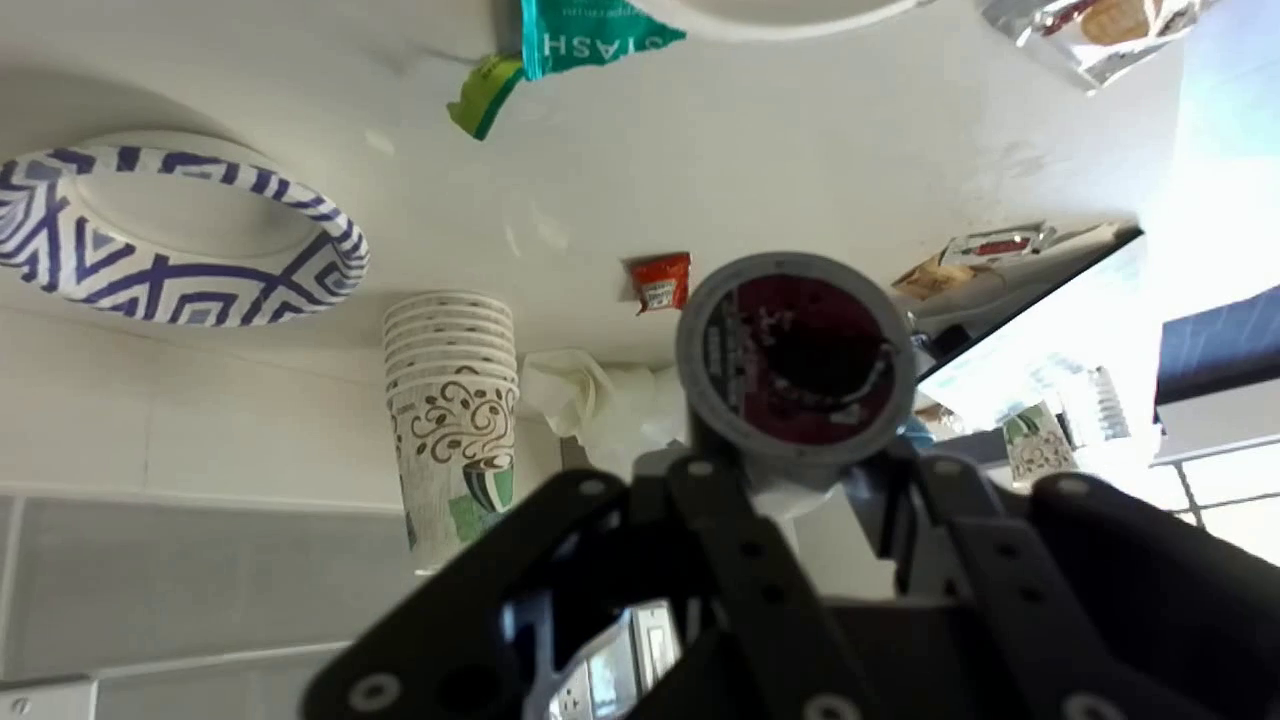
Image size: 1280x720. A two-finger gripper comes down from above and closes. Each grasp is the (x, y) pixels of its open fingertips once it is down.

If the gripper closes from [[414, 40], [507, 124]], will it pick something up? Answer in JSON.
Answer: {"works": true}

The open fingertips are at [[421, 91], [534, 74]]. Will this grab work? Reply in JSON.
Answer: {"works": true}

